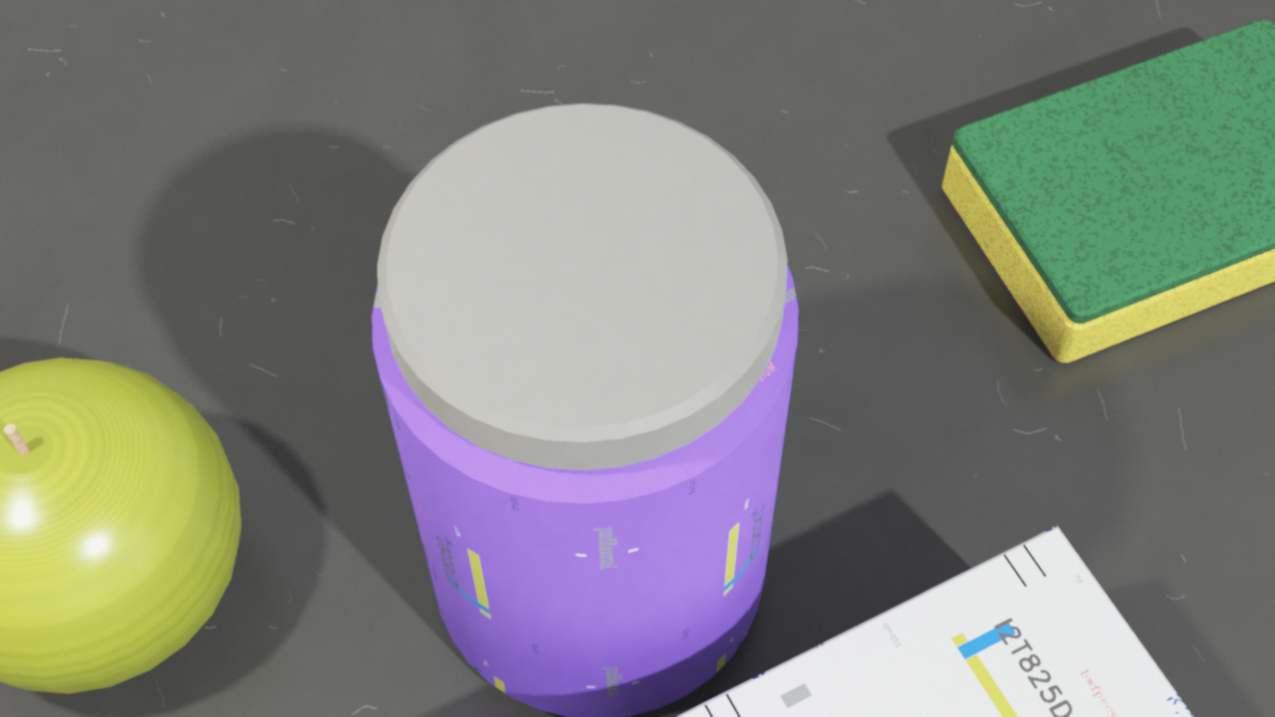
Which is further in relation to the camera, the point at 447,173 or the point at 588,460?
the point at 447,173

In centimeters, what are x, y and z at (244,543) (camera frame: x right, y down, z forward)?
(-10.5, 4.9, 46.5)

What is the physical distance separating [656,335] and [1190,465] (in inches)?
8.36

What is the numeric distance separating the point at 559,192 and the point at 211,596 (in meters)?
0.146

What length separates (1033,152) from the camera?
0.498 metres

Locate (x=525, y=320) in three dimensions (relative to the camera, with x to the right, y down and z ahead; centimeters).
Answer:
(-2.1, -0.7, 32.9)

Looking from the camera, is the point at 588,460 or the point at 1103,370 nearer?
the point at 588,460

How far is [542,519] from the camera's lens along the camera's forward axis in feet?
1.110

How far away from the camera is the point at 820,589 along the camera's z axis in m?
0.457

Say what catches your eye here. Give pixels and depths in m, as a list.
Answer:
- jar [589,399]: 0.320 m

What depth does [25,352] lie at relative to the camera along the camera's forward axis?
49.7cm

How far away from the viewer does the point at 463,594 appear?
395mm

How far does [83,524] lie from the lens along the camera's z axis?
39.0 centimetres

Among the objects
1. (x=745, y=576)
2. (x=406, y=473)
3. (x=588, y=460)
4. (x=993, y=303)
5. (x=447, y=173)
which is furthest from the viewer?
(x=993, y=303)

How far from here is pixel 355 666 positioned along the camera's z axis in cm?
44.6

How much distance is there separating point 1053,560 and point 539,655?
4.77 inches

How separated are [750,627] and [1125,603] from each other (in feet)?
0.323

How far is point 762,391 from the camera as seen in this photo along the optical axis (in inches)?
13.40
